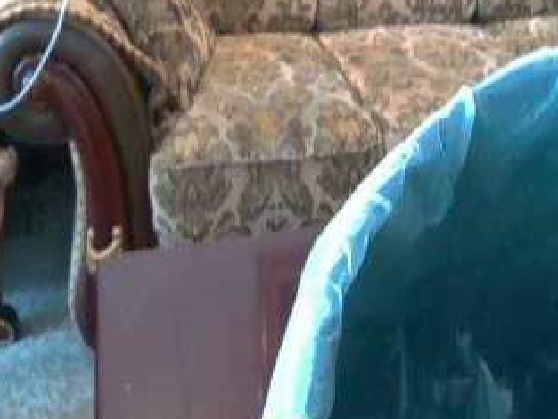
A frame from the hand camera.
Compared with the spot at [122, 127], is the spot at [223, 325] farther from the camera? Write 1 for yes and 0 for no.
0
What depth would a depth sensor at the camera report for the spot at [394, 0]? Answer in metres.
~1.80 metres
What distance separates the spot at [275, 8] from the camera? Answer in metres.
~1.71 metres
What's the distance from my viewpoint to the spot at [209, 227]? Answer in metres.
~1.24 metres
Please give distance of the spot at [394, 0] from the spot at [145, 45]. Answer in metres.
~0.84 metres
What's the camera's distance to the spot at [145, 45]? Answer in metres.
~1.29 metres
